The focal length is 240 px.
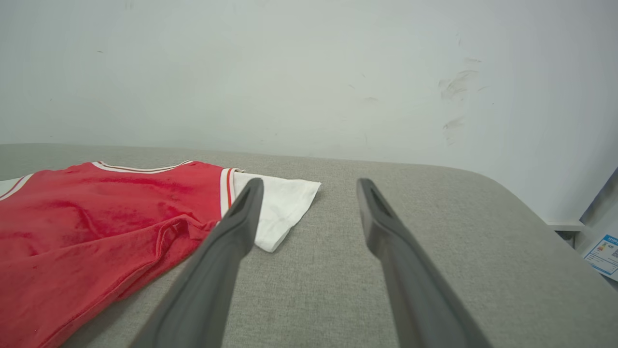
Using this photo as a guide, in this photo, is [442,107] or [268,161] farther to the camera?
[442,107]

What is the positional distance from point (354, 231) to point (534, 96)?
59.8cm

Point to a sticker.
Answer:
(601, 254)

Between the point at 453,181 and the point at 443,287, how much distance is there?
0.37 meters

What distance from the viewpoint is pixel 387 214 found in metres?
0.08

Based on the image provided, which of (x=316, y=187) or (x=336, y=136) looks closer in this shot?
(x=316, y=187)

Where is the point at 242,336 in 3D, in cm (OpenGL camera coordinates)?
(-4.7, -12.0, -16.7)

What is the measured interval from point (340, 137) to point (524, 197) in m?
0.58

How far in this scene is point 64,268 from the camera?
16.1 centimetres

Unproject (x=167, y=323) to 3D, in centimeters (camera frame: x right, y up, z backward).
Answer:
(-3.2, -3.5, -5.3)

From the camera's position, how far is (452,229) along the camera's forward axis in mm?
274

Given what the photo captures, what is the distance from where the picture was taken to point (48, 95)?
590mm

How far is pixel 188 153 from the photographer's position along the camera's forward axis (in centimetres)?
43.1

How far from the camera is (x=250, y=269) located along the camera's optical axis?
0.697ft

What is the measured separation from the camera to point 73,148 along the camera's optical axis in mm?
446

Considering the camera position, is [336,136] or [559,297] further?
[336,136]

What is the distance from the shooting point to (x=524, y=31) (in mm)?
464

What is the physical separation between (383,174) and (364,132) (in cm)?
23.4
